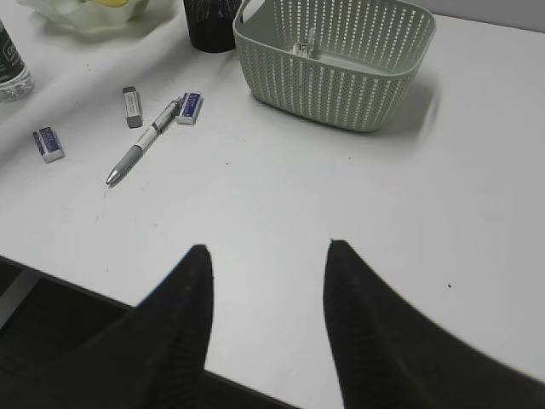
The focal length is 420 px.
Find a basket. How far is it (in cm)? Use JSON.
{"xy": [371, 43], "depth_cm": 52.0}
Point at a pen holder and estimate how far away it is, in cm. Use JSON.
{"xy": [210, 17], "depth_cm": 53.9}
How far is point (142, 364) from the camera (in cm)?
6.5
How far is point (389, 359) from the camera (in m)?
0.068
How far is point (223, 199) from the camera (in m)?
0.414
